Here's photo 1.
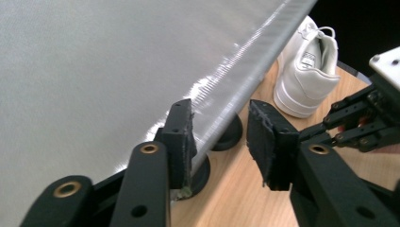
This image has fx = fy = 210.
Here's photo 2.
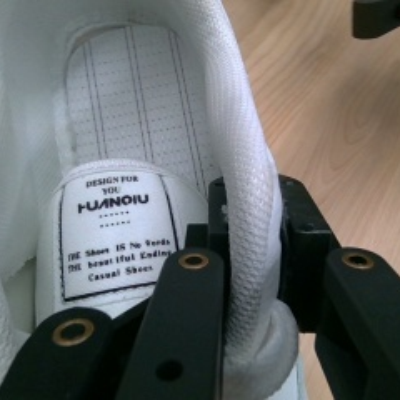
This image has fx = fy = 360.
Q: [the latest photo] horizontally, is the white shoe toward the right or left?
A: left
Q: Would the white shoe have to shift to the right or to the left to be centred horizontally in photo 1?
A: left
